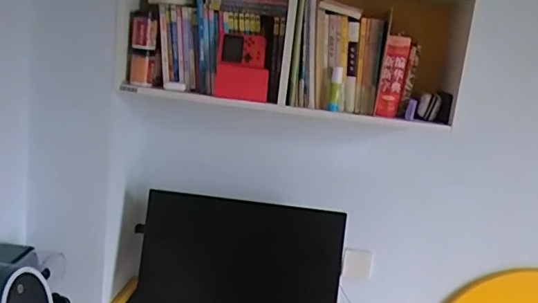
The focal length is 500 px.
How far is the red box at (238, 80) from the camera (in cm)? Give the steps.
Edges: (214, 79), (268, 86)
Actual size ≈ 12.9 cm
Apparent size = √((268 − 214)² + (86 − 79)²) = 54 px
Distance from the camera = focal length × actual size / apparent size = 500 × 12.9 / 54 = 119.4 cm
